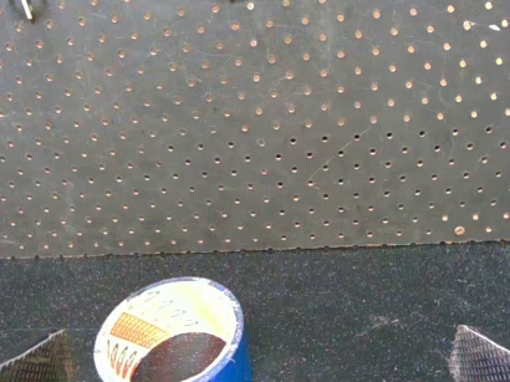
[request] camera to the tape roll at (x=173, y=367) distance pls
I need it in cm.
[reply] 27.7
[request] camera to the pegboard at (x=177, y=118) distance pls
I need it in cm.
[reply] 33.4
[request] In the wrist view, how should the gripper be shifted to sit in line with the tape roll at (x=173, y=367)? I need it in cm. Positive means right and up.
[reply] (-6.3, -15.3)
[request] Operator check: the pegboard at (x=177, y=118) left or right of TCP?
[reply] left
